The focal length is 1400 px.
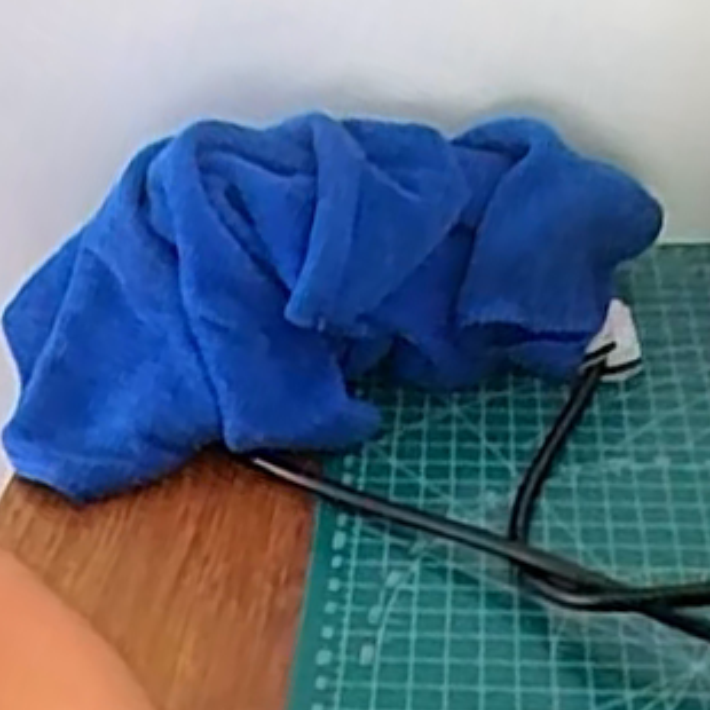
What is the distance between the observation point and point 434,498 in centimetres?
46.8

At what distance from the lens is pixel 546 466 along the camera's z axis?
0.476m

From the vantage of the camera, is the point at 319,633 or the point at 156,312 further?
the point at 156,312

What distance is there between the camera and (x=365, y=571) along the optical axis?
17.26 inches

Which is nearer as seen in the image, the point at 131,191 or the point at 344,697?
the point at 344,697

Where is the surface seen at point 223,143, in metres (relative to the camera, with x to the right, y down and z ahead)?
(-0.046, -0.073, 0.480)

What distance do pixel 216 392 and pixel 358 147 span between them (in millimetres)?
103

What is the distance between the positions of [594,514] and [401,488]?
0.209ft

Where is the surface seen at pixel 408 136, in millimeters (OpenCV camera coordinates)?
(20, -81, 517)

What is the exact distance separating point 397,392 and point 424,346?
0.071 feet

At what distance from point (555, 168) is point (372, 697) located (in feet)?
0.696

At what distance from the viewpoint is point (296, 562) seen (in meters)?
0.444

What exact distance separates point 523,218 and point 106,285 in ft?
0.504

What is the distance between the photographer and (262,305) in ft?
1.569

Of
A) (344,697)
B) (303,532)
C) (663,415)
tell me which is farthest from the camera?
(663,415)

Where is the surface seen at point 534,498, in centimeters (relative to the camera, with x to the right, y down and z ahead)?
(5.9, 4.7, 46.1)

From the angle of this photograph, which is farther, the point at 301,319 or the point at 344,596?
the point at 301,319

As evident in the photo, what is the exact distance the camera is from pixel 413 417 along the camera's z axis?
1.628 ft

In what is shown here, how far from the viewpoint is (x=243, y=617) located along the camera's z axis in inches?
16.94

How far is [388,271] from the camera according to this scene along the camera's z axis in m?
0.497

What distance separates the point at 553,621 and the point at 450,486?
0.073 metres

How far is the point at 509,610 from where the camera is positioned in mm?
421

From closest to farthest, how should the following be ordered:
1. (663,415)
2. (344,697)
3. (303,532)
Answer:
(344,697), (303,532), (663,415)
